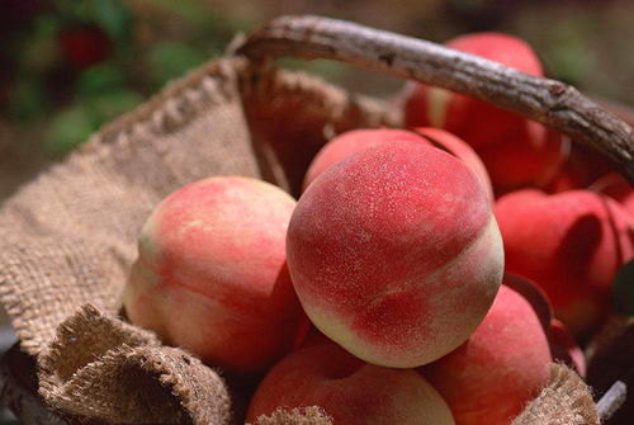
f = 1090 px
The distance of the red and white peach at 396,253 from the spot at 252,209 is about 0.078 meters.
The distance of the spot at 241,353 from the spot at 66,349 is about 0.064 meters.
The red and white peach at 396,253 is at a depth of 0.358 meters.
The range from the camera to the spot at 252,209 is 0.416 meters.
